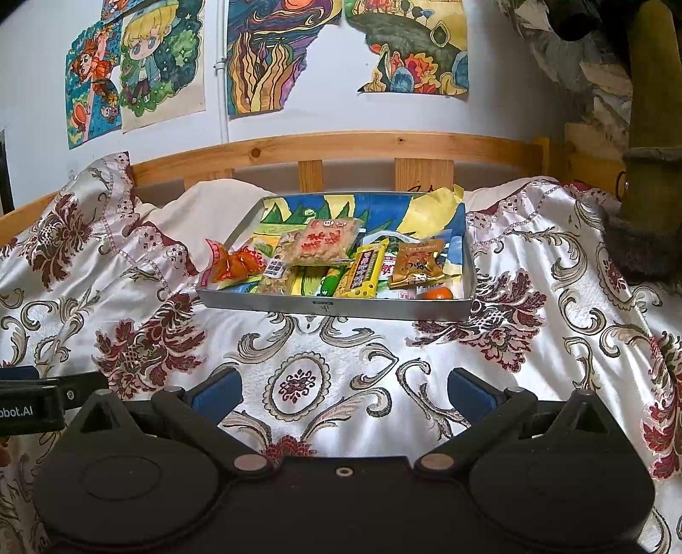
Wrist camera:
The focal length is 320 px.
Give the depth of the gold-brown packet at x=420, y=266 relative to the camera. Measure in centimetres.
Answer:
around 37 cm
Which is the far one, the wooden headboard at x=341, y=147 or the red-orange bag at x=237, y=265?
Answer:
the wooden headboard
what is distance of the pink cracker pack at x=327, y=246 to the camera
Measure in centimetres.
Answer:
around 40 cm
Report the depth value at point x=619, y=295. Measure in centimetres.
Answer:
around 25 cm
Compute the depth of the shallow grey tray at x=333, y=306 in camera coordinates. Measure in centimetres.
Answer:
around 36 cm
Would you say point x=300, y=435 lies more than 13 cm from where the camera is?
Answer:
yes
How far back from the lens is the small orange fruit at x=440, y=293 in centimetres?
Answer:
around 34 cm
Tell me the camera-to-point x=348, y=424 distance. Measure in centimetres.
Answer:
around 21 cm
